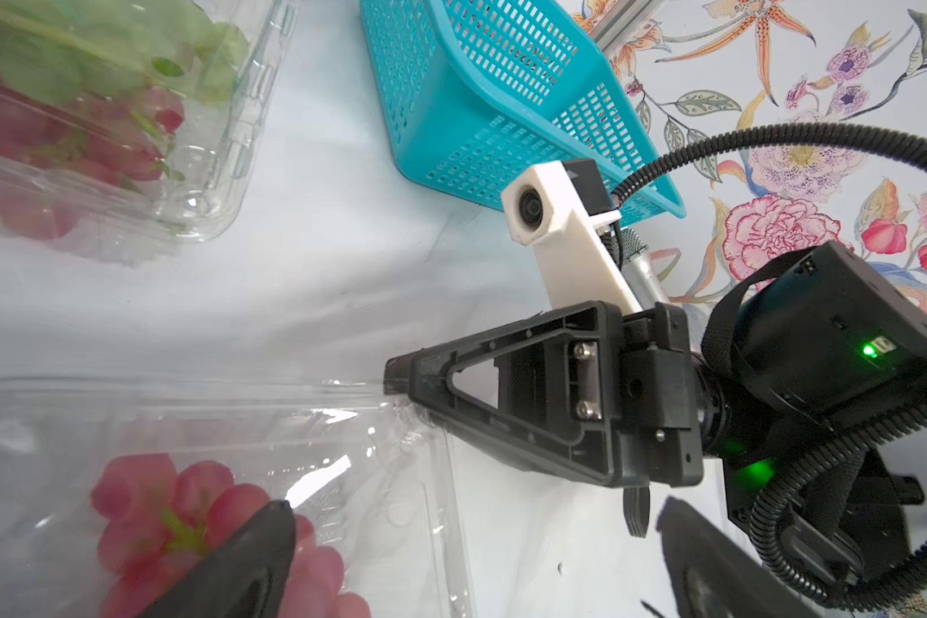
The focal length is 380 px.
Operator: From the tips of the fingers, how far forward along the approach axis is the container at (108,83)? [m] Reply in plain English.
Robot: The approach depth from the fingertips to the container at (108,83) is about 0.083 meters.
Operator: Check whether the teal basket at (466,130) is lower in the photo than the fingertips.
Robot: No.
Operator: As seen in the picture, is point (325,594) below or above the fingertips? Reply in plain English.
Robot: In the picture, point (325,594) is below the fingertips.
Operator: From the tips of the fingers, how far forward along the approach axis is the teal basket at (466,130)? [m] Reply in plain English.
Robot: The approach depth from the fingertips to the teal basket is about 0.198 meters.
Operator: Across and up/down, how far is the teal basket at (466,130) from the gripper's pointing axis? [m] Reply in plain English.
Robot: Aligning the claw with the teal basket at (466,130) in the end effector's frame takes 0.007 meters left and 0.074 meters up.
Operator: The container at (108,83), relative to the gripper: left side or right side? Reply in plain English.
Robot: Relative to the gripper, the container at (108,83) is on the left.
